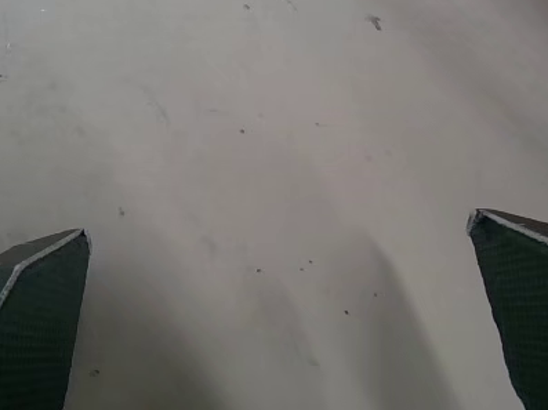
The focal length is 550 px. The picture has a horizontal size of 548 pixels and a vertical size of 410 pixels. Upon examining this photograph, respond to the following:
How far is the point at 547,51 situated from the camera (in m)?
0.25

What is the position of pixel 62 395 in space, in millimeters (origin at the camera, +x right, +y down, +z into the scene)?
(-32, 29, 79)

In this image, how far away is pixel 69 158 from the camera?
4.73 inches

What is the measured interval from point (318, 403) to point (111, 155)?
0.07 meters

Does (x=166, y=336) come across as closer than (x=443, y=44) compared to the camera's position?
Yes

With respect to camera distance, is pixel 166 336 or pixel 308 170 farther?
pixel 308 170

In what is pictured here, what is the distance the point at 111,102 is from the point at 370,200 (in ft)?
0.23

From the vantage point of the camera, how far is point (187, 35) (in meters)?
0.16

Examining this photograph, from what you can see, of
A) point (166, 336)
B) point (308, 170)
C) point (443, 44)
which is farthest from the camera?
point (443, 44)

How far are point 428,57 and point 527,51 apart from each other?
0.06 m

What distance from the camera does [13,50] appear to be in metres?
0.13

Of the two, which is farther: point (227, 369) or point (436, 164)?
point (436, 164)

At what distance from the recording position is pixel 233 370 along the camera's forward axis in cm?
10.5

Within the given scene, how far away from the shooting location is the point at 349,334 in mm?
119

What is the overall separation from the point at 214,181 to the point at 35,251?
0.06m

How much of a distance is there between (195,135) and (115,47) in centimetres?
3.5

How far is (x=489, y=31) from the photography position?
23.8 centimetres

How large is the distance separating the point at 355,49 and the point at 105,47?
0.09m

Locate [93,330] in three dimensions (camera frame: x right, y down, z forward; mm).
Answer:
(-34, 24, 100)

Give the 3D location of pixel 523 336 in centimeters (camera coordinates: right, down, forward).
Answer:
(3.9, 2.0, 8.7)

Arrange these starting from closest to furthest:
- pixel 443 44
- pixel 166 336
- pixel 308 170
pixel 166 336, pixel 308 170, pixel 443 44

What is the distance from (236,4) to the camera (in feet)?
0.59

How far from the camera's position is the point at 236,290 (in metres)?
0.12
